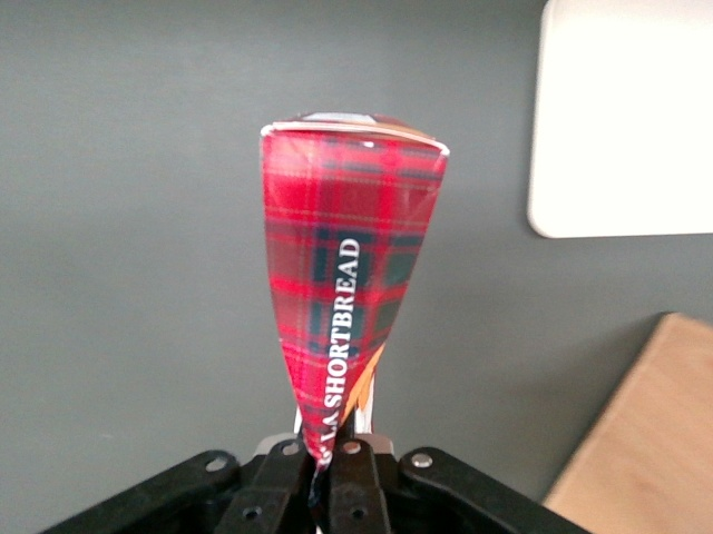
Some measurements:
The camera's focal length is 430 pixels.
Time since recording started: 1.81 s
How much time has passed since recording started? 1.81 s have passed since recording started.
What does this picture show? A black gripper holds a red tartan shortbread package above a grey surface, with a white rounded-corner object and a wooden piece at the right.
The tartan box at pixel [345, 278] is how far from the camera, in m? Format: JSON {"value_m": 0.103}
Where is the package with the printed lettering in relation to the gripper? It is held between the gripper's black jaws.
